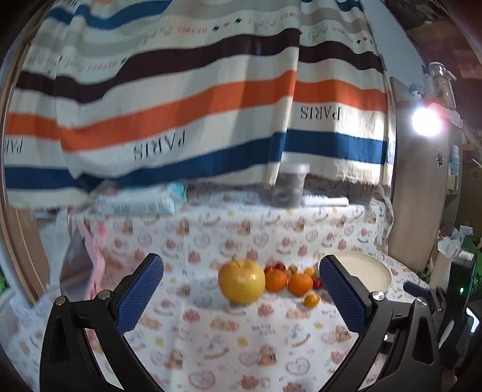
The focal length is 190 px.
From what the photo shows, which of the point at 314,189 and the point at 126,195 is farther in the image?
the point at 314,189

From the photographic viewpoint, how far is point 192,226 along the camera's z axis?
0.381m

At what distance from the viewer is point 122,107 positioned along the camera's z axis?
282 millimetres

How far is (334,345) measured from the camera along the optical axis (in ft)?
0.637

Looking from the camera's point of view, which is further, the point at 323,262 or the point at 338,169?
the point at 338,169

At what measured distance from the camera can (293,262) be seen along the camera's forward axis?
0.436 metres

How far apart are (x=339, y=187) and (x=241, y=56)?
1.635 feet

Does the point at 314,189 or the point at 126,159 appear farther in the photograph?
the point at 314,189

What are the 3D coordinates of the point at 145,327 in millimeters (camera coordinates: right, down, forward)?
(-159, 212, 228)

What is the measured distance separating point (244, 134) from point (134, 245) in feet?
1.158

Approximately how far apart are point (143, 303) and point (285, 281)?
31.9 centimetres

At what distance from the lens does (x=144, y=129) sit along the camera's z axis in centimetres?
33.0

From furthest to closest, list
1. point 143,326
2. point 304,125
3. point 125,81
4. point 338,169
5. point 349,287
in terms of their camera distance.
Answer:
1. point 304,125
2. point 338,169
3. point 125,81
4. point 143,326
5. point 349,287

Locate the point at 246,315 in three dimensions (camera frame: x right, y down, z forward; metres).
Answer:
(0.011, 0.202, 0.284)

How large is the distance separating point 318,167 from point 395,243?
14.79 inches

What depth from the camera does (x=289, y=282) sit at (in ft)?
1.110

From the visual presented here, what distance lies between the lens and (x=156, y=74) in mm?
290

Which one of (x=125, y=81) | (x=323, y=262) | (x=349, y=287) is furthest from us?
(x=125, y=81)

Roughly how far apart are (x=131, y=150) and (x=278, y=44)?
1.351ft

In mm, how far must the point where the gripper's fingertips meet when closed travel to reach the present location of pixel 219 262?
298

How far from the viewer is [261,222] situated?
40.2cm

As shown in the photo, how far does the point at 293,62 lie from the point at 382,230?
1.798 feet

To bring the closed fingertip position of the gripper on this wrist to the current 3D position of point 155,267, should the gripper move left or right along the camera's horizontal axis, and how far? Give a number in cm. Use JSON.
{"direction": "left", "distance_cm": 5.0}

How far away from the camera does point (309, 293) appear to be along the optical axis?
330 millimetres

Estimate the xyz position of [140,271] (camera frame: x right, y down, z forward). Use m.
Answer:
(-0.053, 0.037, 0.084)

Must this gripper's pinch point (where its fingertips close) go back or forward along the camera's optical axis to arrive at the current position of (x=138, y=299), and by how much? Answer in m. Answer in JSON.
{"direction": "back", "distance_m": 0.058}

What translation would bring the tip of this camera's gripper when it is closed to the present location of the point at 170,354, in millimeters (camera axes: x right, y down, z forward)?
(-102, 188, 57)
